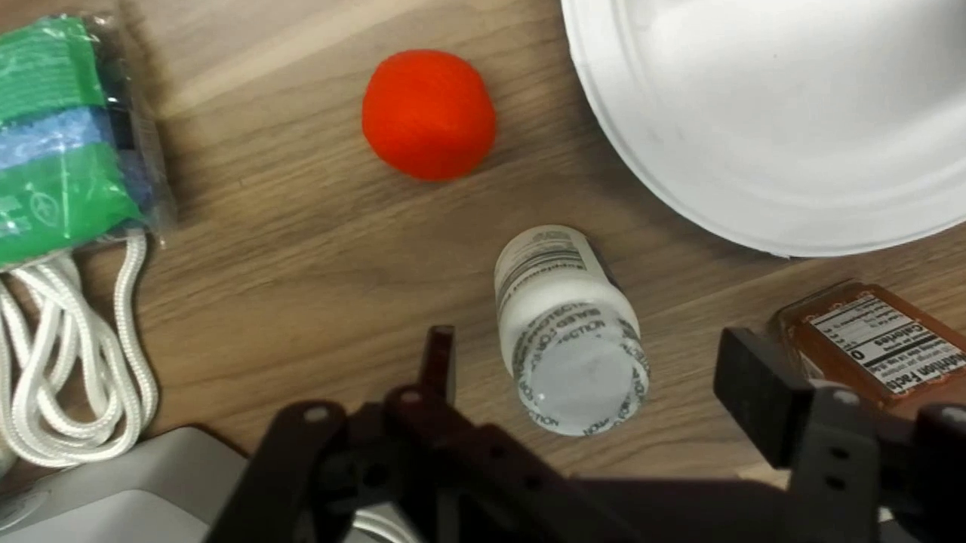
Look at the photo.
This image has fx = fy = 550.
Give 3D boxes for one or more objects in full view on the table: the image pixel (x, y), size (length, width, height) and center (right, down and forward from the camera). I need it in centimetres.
1. white pill bottle: [571, 349], [4.2, 4.0, 8.3], [2.6, 1.3, 19.7] cm

